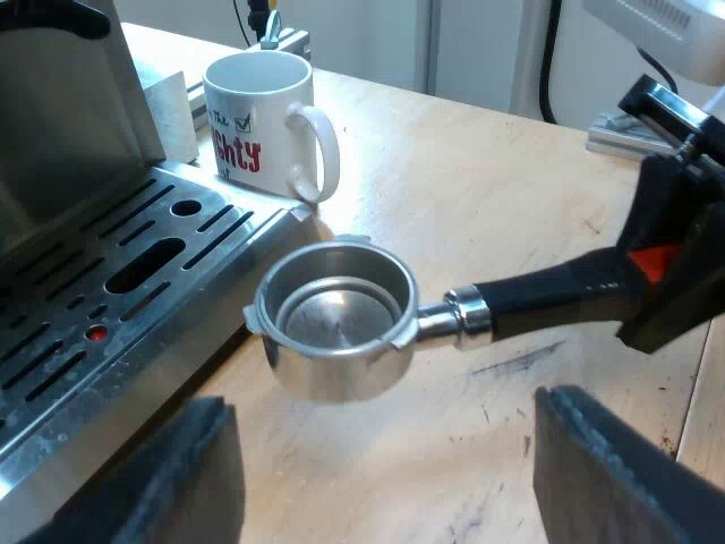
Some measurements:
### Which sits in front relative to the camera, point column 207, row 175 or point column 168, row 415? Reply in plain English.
Out of point column 207, row 175 and point column 168, row 415, closest to the camera is point column 168, row 415.

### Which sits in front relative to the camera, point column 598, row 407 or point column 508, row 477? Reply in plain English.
Out of point column 598, row 407 and point column 508, row 477, closest to the camera is point column 598, row 407.

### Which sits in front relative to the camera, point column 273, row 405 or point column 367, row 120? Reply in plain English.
Out of point column 273, row 405 and point column 367, row 120, closest to the camera is point column 273, row 405.

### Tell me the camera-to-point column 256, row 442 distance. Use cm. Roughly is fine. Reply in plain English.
Point column 256, row 442 appears at a camera distance of 37 cm.

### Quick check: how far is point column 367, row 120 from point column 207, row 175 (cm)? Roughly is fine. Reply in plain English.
Point column 367, row 120 and point column 207, row 175 sit about 23 cm from each other.

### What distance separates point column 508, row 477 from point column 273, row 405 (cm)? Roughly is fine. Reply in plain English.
In the real scene, point column 508, row 477 and point column 273, row 405 are separated by 13 cm, point to point.

